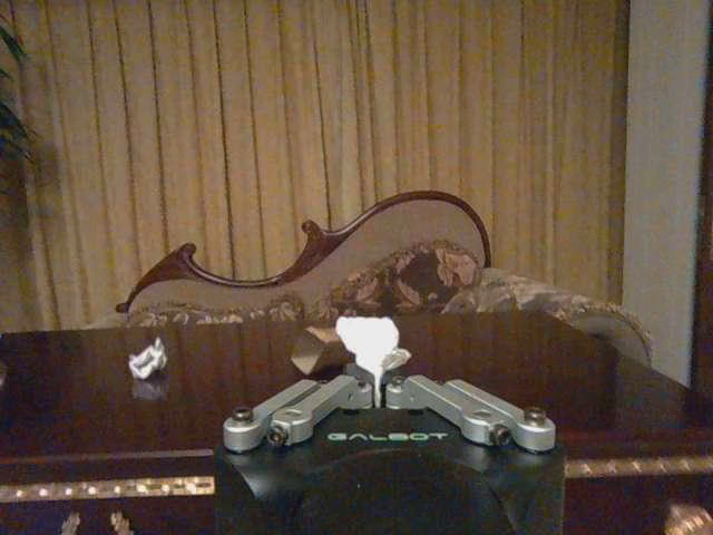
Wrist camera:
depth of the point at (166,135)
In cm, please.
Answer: 240.1 cm.
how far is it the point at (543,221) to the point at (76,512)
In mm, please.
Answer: 2580 mm.
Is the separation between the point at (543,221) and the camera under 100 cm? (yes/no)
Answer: No.
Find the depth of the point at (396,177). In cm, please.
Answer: 245.0 cm.
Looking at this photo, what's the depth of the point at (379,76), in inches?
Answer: 94.2 in.
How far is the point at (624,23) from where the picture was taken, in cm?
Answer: 237.9 cm.
